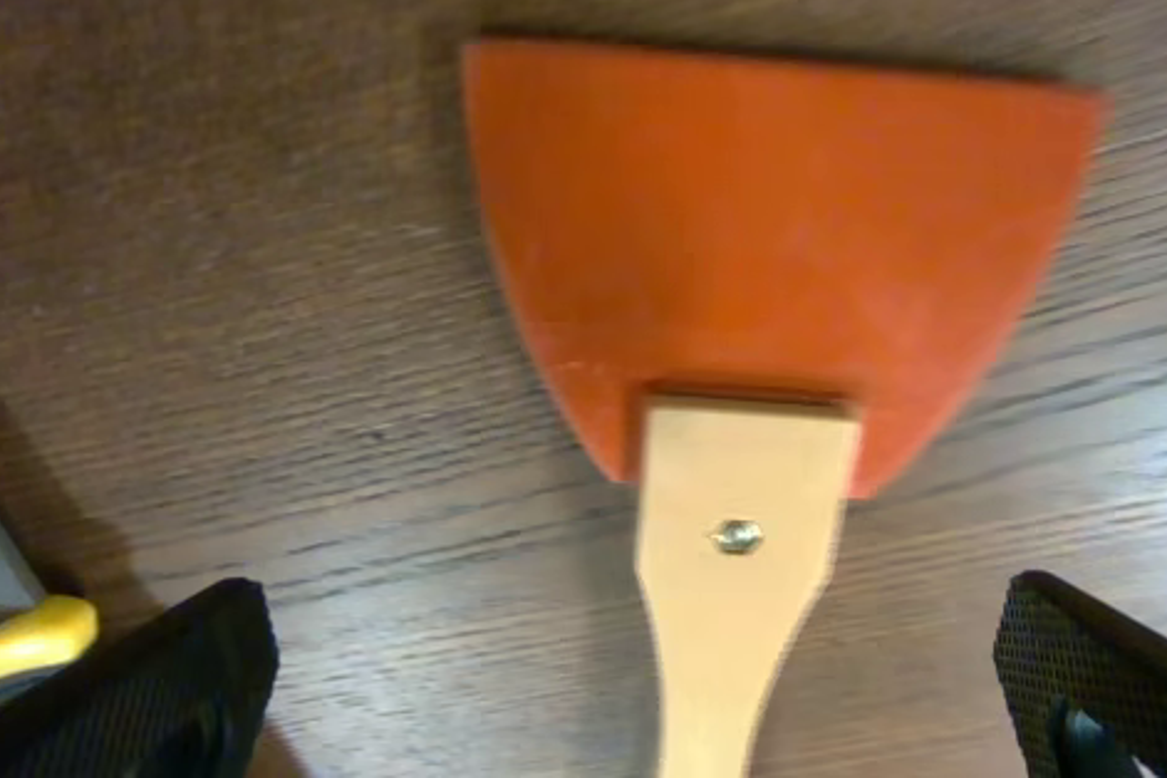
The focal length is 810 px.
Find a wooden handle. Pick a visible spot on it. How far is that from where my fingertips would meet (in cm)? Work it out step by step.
Where the fingertips would meet: at (635, 619), depth ≈ 9.5 cm
Wooden handle: at (747, 457), depth ≈ 13.6 cm
Forward = object depth - fingertip depth = 13.6 - 9.5 = 4.1 cm
Right of the fingertips ≈ 1.8 cm
Down from the fingertips ≈ -1.3 cm
Distance = √(forward² + right² + down²) = √(4.1² + 1.8² + (-1.3)²) = 4.7 cm
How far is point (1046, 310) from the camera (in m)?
0.141
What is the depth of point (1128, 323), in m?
0.142
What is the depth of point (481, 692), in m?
0.175
